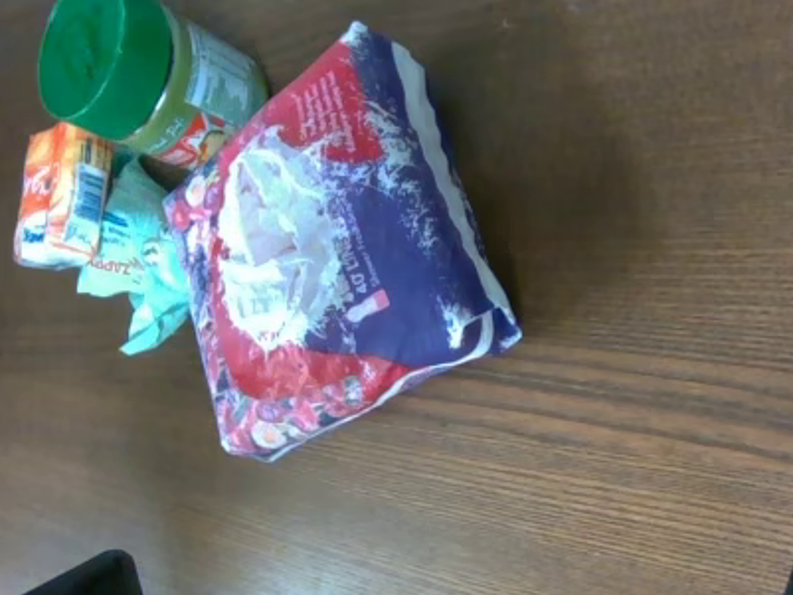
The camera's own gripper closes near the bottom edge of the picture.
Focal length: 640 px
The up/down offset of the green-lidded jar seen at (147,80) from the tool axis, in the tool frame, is 2.5 inches up.
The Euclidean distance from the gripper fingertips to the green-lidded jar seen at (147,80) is 10.7 inches.
